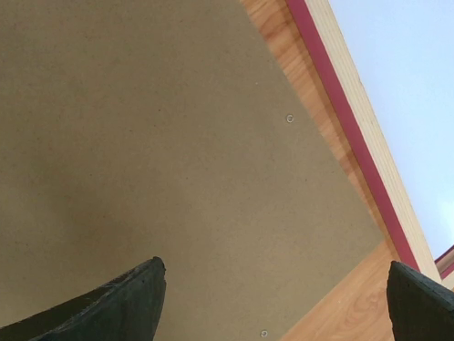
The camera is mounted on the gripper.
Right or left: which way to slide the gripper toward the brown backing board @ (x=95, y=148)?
left
